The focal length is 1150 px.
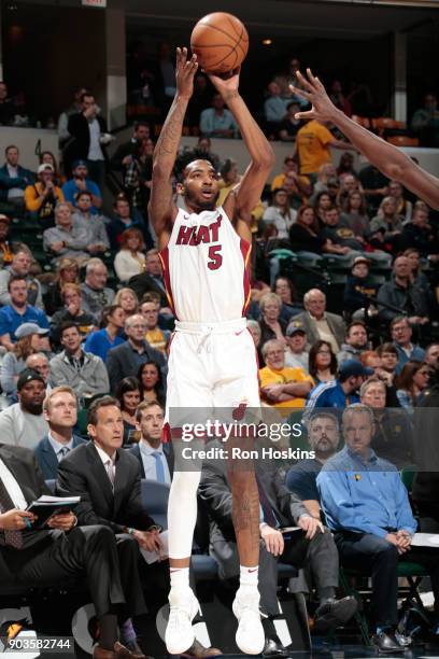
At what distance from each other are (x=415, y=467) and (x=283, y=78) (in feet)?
44.4

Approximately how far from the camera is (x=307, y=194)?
16.3 metres

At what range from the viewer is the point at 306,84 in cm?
471

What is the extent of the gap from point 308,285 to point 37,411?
6.51 m

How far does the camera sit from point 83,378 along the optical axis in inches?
398

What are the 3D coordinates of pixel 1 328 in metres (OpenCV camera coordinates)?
(-2.05, -0.01, 10.80)

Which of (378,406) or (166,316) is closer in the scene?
(378,406)

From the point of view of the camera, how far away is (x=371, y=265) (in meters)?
15.1

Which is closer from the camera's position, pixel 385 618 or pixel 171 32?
pixel 385 618

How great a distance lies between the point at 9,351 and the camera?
10.3 metres

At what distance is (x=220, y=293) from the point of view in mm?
6020

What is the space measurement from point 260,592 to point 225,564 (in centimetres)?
29

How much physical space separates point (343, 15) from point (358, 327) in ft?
33.2

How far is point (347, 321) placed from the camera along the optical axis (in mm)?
13867

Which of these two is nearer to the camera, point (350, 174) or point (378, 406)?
point (378, 406)

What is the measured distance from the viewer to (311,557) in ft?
24.6

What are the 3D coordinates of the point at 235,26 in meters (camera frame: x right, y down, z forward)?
(0.08, -1.53, 5.80)

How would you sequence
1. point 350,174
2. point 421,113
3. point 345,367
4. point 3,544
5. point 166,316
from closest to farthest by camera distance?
point 3,544 → point 345,367 → point 166,316 → point 350,174 → point 421,113

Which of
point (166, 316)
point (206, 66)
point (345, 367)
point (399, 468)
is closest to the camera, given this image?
point (206, 66)

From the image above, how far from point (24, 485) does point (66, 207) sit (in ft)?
23.2

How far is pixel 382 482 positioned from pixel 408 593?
0.88m

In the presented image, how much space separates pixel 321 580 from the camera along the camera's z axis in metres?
7.44

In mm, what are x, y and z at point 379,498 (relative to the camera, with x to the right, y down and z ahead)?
(1114, 1174, 7992)
